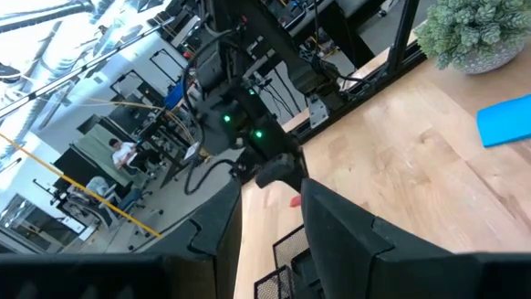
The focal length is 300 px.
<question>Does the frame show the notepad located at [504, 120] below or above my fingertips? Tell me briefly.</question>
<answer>The notepad located at [504, 120] appears above the fingertips in the frame.</answer>
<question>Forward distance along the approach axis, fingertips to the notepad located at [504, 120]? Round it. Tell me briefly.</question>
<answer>Still 0.27 m.</answer>
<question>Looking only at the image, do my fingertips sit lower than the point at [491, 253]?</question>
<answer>No.</answer>
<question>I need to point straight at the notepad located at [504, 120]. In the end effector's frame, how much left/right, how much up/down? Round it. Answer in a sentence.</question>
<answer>Go 0.33 m right and 0.05 m down.</answer>
